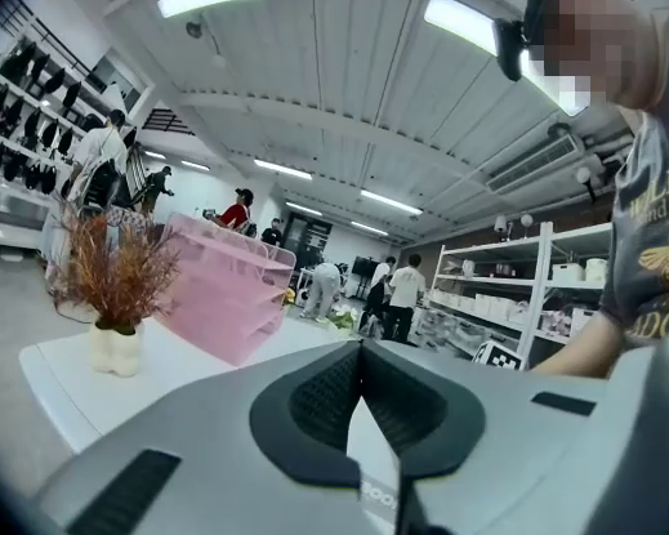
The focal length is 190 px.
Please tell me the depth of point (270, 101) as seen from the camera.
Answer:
Roughly 2.042m from the viewpoint.
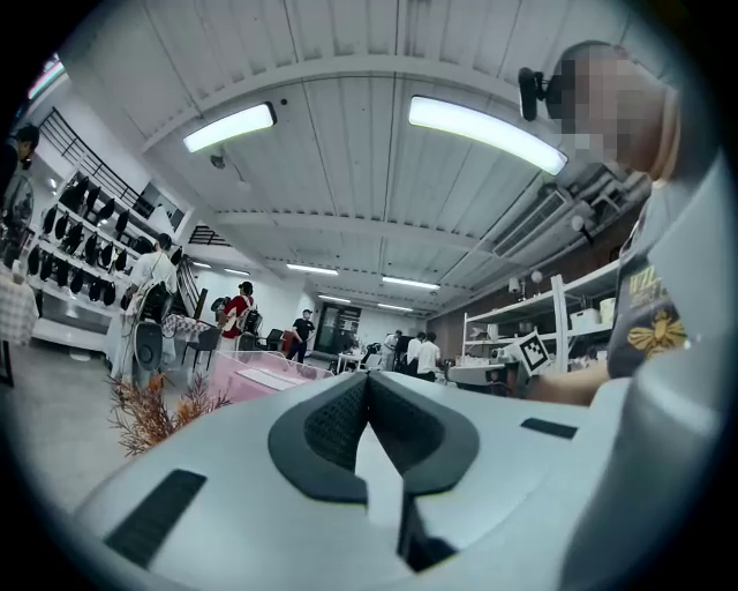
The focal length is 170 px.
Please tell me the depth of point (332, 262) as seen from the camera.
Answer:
Roughly 4.104m from the viewpoint.
